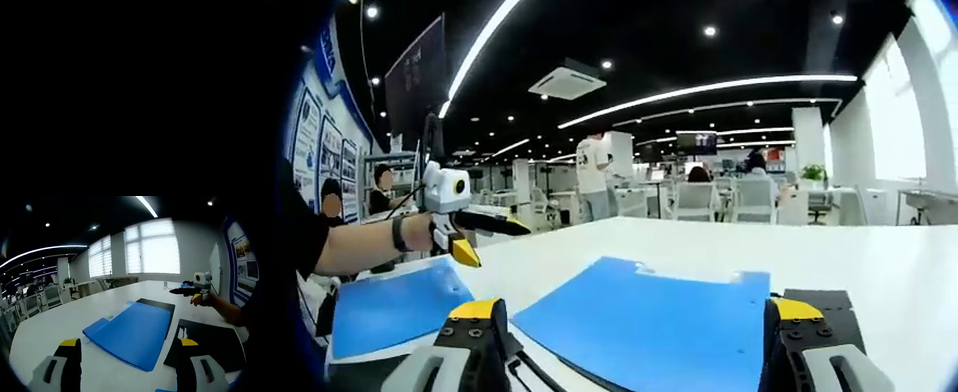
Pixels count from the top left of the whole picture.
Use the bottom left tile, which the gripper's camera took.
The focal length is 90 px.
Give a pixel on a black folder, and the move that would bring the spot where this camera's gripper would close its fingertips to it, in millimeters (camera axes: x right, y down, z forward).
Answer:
(159, 305), offset (178, -19, 363)

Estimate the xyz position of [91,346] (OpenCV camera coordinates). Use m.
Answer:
(-0.117, 0.144, 0.217)

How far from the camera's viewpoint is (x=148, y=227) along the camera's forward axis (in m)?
1.888

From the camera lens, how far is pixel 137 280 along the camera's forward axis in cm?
272.4

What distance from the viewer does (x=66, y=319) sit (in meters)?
0.377

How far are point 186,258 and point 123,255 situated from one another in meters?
2.033

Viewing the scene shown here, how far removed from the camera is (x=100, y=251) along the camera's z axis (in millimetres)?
3344

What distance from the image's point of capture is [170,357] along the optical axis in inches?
6.15

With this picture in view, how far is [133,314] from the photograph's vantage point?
366 millimetres

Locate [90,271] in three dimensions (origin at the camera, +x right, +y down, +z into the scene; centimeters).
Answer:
(-216.5, -155.7, 419.5)

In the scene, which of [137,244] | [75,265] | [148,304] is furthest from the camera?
[75,265]

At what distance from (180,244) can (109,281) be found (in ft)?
8.458

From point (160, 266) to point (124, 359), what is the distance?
7.962ft

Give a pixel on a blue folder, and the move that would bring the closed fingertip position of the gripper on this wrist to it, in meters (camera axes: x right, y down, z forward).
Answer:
(132,332), offset (0.013, 0.055, 0.138)

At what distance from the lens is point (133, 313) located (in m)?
0.371

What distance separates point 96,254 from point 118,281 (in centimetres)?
207.8

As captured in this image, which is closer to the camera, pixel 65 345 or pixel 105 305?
pixel 65 345

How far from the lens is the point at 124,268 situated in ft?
9.413

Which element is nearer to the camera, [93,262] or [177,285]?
[177,285]
